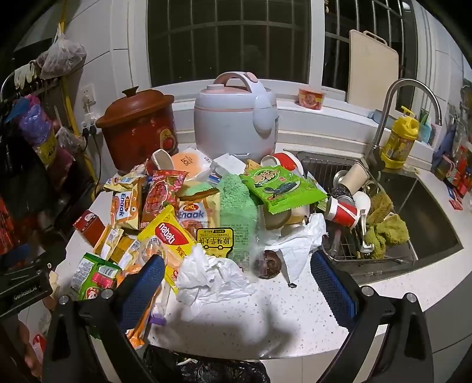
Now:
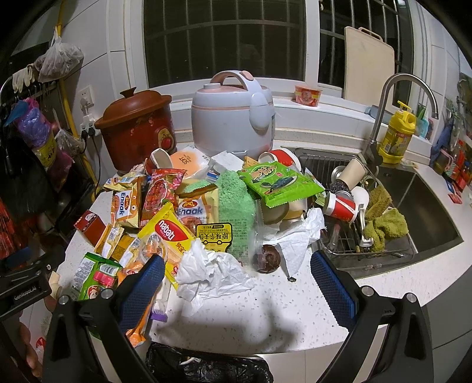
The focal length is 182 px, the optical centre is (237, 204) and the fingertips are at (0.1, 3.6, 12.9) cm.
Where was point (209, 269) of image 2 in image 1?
[210, 275]
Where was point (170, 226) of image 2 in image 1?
[171, 230]
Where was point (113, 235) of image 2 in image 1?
[112, 237]
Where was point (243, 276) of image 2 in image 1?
[244, 282]
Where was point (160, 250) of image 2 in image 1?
[160, 253]
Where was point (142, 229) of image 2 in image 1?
[141, 231]
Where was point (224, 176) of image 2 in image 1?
[226, 180]
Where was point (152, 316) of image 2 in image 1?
[151, 320]
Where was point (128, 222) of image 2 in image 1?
[128, 224]
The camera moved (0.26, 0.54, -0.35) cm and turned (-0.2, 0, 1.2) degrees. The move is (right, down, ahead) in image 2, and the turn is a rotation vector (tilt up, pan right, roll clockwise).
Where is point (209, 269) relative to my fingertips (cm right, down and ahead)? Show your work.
In image 1: (210, 275)
Lens distortion: small
With the camera's turn undone = (210, 275) rotated by (0.2, 0, -1.2) degrees = (212, 275)
Parallax in y = 275 − 269 = 6 px, too small to triangulate
Estimated depth ≈ 20.6 cm
Right of the camera ≈ -3.3 cm
Down from the camera ≈ 7.8 cm
Offset = (right, down, depth) − fingertips = (-3.3, 7.8, 20.6) − (0.1, 3.6, 12.9) = (-3.4, 4.2, 7.7) cm
Is that point where the fingertips would close? no
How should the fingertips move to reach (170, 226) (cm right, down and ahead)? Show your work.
In image 1: (171, 230)
Lens distortion: small
With the camera's turn undone = (171, 230) rotated by (0.2, 0, -1.2) degrees = (172, 231)
Parallax in y = 231 − 226 = 5 px, too small to triangulate
Estimated depth ≈ 25.2 cm
Right of the camera ≈ -9.8 cm
Down from the camera ≈ 3.2 cm
Offset = (right, down, depth) − fingertips = (-9.8, 3.2, 25.2) − (0.1, 3.6, 12.9) = (-9.9, -0.4, 12.3) cm
Is that point where the fingertips would close? no
